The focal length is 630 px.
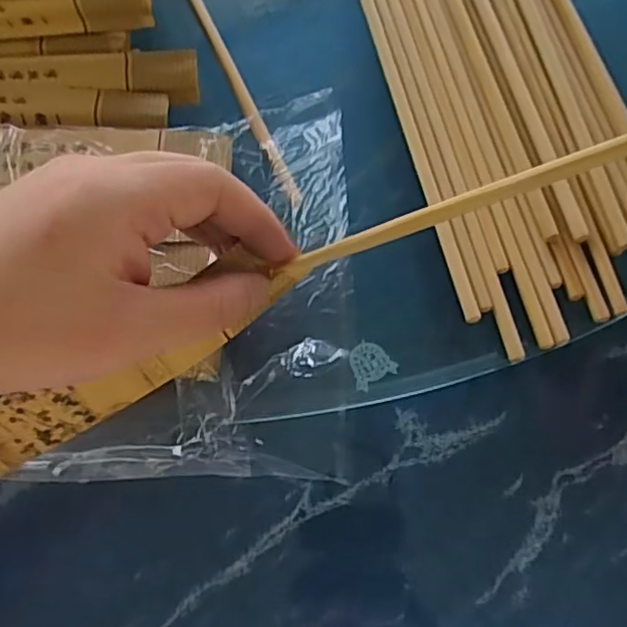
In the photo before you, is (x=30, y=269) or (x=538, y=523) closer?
(x=30, y=269)

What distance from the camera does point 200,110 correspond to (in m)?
0.34

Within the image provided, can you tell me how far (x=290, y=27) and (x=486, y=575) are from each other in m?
0.32

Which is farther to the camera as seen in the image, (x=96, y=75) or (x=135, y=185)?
(x=96, y=75)

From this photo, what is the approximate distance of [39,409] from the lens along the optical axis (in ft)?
0.86

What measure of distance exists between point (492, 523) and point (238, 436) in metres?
0.14

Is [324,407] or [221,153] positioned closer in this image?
[324,407]

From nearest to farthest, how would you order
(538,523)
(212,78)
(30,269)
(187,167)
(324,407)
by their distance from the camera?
(30,269) < (187,167) < (324,407) < (538,523) < (212,78)

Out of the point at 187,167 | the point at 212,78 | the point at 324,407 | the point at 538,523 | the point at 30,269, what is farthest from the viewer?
the point at 212,78

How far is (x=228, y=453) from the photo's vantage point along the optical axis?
276mm

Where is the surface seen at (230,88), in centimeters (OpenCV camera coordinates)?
(-4.5, -12.2, 34.4)

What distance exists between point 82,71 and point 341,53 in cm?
14.2

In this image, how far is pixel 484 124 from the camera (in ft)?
1.08

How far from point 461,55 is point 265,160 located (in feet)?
0.40

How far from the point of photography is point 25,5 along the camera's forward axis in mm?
326

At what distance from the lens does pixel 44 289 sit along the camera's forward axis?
19.3 centimetres

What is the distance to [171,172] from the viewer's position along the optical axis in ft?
0.70

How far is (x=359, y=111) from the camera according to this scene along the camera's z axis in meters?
0.36

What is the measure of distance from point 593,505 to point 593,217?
14.3 cm

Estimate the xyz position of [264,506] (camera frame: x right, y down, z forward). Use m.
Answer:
(-0.025, 0.097, 0.313)

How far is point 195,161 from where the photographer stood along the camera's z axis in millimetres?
221

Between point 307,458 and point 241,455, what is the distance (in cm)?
2.9

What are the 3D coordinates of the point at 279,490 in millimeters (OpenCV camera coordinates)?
(-17, 90, 316)
